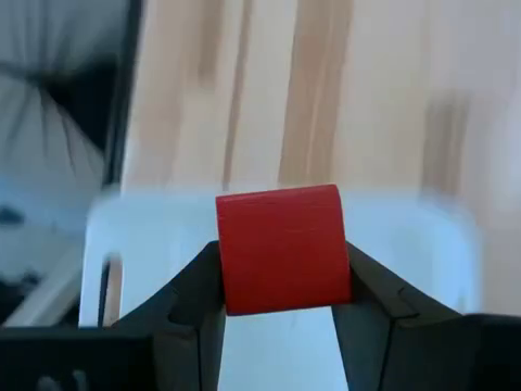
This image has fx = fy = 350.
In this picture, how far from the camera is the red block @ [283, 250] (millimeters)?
82 millimeters
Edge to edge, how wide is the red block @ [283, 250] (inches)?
1.1 inches
